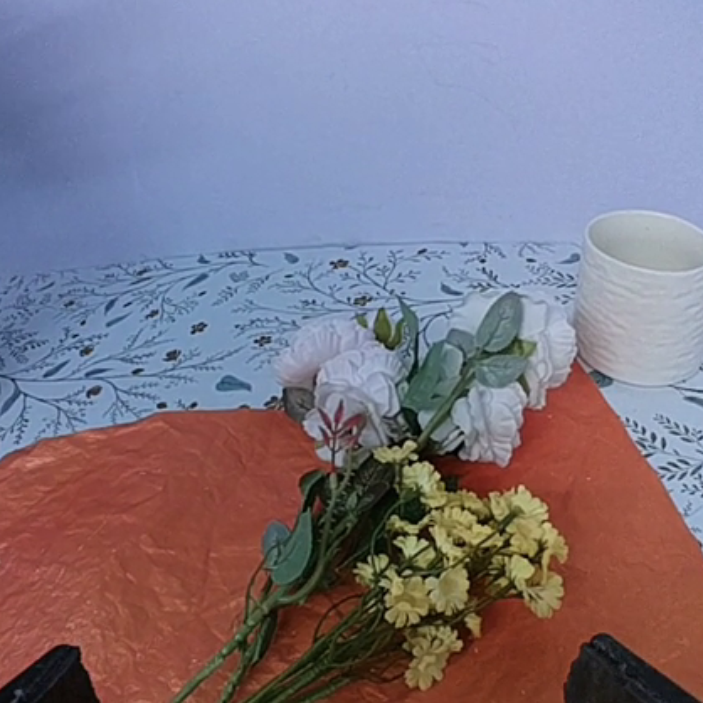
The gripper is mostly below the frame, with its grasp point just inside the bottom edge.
The left-right offset of the orange paper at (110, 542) with respect to the end effector is 0.122 m left.
